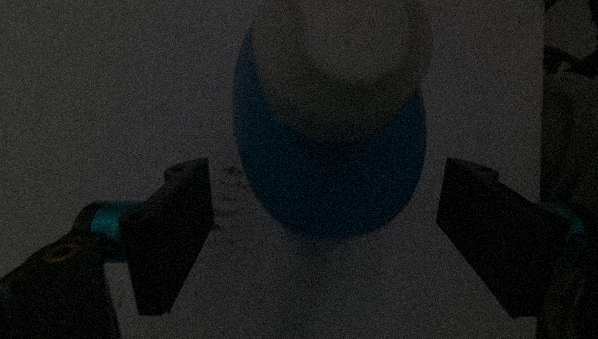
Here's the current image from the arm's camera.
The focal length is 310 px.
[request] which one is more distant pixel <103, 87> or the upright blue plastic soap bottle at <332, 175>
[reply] Pixel <103, 87> is more distant.
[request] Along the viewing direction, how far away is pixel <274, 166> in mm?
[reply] Looks like 77 millimetres.
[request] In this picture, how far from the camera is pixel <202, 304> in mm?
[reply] 221 millimetres or so.
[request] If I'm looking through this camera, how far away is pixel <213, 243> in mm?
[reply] Close to 231 millimetres.
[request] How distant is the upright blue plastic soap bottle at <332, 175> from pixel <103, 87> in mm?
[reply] roughly 267 millimetres
